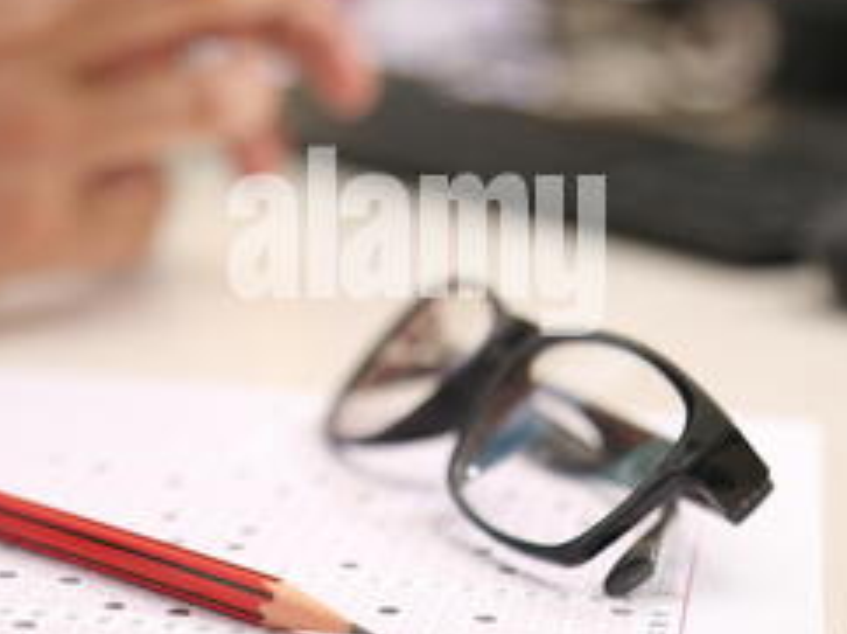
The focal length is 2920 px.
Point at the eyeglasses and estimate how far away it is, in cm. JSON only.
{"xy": [551, 432], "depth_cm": 73.2}
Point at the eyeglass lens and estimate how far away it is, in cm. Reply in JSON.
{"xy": [565, 439], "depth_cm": 72.9}
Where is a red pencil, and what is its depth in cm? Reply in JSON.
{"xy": [22, 527], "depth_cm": 66.1}
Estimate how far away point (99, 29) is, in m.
0.91
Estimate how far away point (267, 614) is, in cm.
61.8
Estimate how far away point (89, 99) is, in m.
0.93
